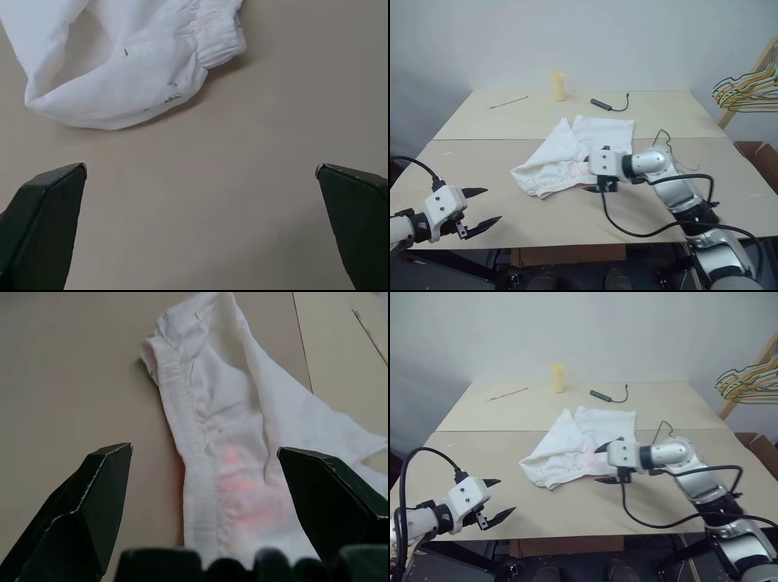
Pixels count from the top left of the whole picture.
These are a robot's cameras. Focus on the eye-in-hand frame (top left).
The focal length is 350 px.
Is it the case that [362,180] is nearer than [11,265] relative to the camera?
No

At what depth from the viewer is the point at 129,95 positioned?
0.637 ft

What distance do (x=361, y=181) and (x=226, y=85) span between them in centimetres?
12.2

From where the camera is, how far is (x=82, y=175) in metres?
0.096

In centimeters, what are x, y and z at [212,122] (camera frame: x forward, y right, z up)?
(18.7, 1.0, 1.2)

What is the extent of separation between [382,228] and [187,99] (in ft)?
0.440

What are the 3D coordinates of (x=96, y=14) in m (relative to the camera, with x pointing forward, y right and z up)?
(0.231, -0.065, 0.087)

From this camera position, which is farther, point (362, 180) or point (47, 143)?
point (47, 143)

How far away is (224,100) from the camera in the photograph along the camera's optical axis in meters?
0.192

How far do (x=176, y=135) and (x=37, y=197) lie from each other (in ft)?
0.399

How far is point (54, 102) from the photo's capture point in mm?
191

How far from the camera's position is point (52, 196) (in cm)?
7.2

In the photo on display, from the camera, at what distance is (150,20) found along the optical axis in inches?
8.35

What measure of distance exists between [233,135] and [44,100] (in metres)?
0.106

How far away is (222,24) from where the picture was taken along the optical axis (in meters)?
0.196

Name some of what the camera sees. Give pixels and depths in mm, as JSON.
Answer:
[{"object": "shorts", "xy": [132, 24], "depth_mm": 214}]

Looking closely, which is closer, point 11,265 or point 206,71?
point 11,265

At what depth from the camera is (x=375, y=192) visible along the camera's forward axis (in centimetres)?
7.8
